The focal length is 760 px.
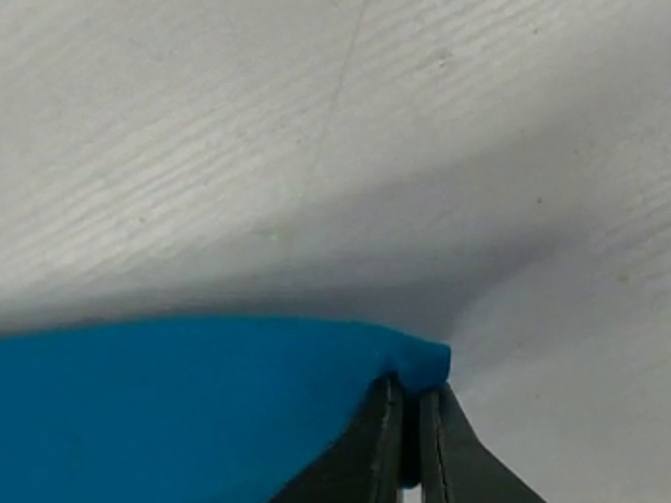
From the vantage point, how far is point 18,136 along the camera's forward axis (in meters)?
0.213

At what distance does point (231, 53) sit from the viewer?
19.0 cm

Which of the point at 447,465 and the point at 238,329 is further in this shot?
the point at 238,329

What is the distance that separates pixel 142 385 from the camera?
217 millimetres

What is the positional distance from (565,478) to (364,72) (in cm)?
11.5

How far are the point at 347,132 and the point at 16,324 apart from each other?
0.115 meters

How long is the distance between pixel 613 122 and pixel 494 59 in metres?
0.031

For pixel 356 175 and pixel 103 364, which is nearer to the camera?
pixel 356 175

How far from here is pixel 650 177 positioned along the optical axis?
168 mm

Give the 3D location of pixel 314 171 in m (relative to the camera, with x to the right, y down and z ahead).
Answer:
(-0.005, -0.020, 0.191)

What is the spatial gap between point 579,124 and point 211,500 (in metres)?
0.146

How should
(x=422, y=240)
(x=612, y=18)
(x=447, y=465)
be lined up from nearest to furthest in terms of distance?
(x=447, y=465), (x=612, y=18), (x=422, y=240)

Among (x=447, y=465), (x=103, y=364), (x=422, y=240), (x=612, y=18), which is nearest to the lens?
(x=447, y=465)

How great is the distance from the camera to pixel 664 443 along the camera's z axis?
182mm

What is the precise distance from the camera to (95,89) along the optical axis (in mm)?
203

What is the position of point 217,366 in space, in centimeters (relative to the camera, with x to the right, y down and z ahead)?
(-3.1, 3.1, 20.8)

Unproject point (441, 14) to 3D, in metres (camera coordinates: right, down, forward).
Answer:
(0.024, -0.053, 0.173)

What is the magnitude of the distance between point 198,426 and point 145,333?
0.030 meters

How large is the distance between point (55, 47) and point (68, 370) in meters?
0.087

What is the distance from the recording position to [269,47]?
0.613 ft

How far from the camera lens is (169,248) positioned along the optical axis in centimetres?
20.8

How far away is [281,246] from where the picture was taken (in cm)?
19.9
